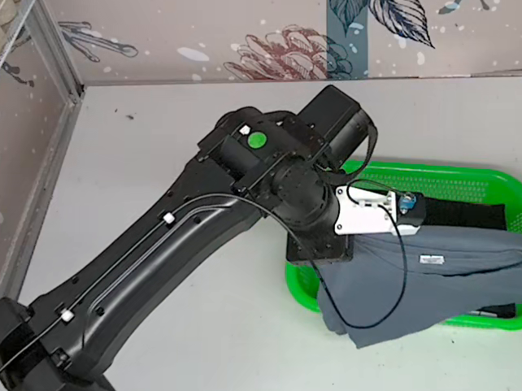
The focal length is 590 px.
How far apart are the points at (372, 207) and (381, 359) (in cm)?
37.5
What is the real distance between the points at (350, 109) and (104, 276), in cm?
25.3
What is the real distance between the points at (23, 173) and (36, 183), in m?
0.034
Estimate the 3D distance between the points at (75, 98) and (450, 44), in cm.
80.6
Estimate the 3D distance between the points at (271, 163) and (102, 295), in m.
0.156
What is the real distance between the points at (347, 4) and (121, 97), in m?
0.516
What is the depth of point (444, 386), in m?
0.847
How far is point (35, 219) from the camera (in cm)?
108.2
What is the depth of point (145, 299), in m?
0.449
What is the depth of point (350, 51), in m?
1.242
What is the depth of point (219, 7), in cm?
115.2
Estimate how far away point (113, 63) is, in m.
1.240
